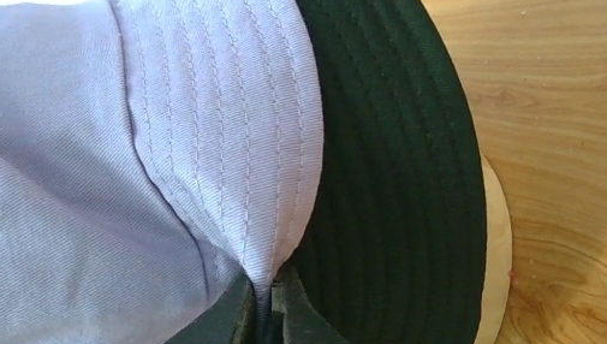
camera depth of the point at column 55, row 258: 13.2 centimetres.
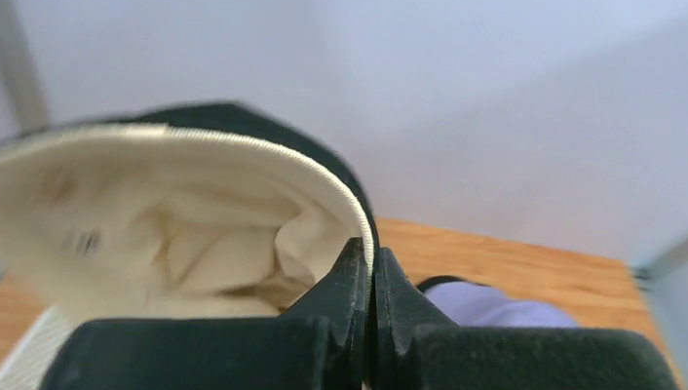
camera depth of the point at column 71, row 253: 18.1 centimetres.
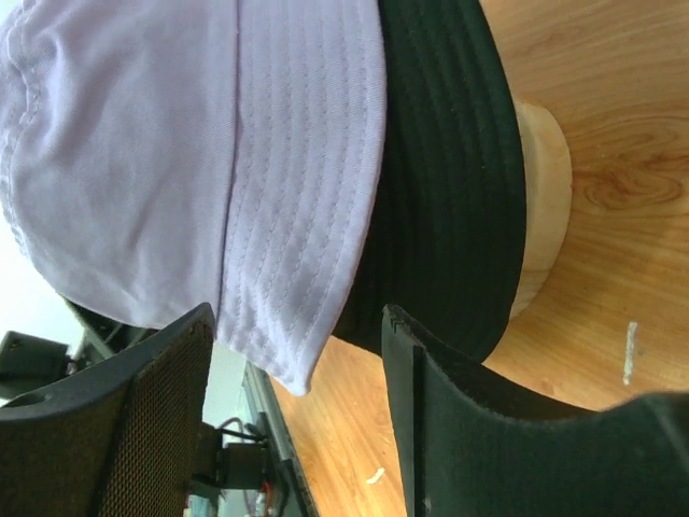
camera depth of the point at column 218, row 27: 15.6 centimetres.
